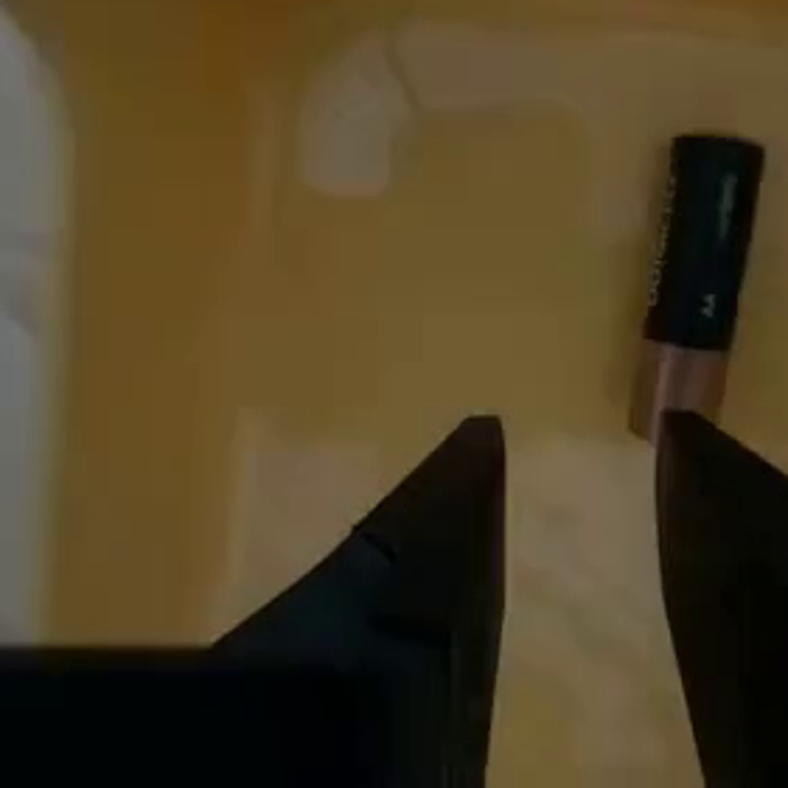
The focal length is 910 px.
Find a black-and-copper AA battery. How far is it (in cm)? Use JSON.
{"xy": [713, 161], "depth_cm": 14.2}
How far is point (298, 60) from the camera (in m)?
0.149
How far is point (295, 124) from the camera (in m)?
0.150
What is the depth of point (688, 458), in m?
0.088
